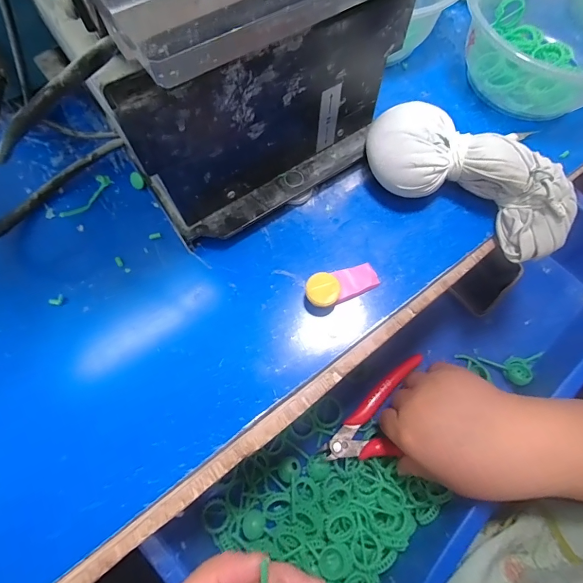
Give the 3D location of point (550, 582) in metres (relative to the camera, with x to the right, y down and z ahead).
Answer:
(0.142, 0.157, 0.216)

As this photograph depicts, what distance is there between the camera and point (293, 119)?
0.661 ft

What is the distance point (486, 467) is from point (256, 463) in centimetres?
17.4

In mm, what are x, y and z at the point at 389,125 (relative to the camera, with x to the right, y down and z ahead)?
(61, -104, 221)

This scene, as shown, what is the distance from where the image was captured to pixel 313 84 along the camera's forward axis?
183mm

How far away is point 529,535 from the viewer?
0.27 meters

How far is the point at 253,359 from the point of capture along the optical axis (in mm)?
221

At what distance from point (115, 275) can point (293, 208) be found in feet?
0.39

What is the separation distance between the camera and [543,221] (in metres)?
0.22

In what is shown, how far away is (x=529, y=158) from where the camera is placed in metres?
0.21

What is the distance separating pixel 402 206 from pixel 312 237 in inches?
2.63

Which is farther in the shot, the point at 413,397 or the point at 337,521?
the point at 337,521

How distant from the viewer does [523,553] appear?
0.892 ft

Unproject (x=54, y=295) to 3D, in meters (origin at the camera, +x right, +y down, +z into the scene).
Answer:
(-0.141, 0.001, 0.234)

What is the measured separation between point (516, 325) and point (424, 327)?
0.09 metres

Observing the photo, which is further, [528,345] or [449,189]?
[528,345]

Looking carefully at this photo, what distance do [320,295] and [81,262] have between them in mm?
151

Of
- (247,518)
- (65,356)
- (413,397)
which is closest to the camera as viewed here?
(65,356)

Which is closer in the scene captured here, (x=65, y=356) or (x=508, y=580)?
(x=65, y=356)

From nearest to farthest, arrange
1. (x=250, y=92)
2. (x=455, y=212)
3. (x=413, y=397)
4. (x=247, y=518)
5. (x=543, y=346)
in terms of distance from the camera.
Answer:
1. (x=250, y=92)
2. (x=455, y=212)
3. (x=413, y=397)
4. (x=247, y=518)
5. (x=543, y=346)

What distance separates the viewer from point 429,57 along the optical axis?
0.953ft

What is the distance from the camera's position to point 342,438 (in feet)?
1.08

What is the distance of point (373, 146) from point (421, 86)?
10.7 centimetres
